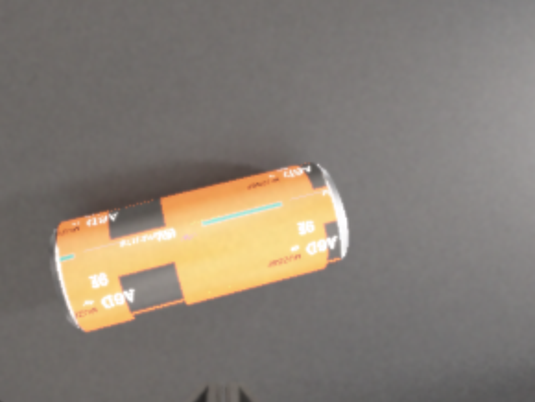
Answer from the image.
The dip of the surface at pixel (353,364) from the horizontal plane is 0°.
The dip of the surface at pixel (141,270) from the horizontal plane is 5°.
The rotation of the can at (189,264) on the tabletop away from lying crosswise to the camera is 12°.
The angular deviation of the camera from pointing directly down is 15°.
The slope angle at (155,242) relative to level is 28°.
